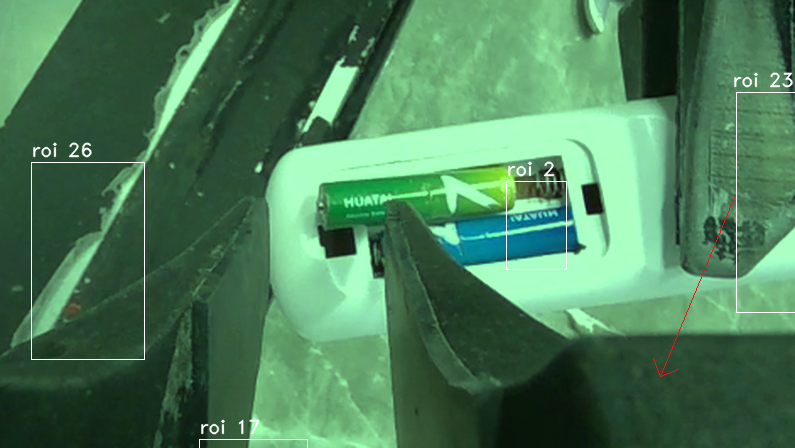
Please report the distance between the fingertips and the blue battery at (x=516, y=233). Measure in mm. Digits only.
43
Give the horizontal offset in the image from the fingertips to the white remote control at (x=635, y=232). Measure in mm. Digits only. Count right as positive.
+66
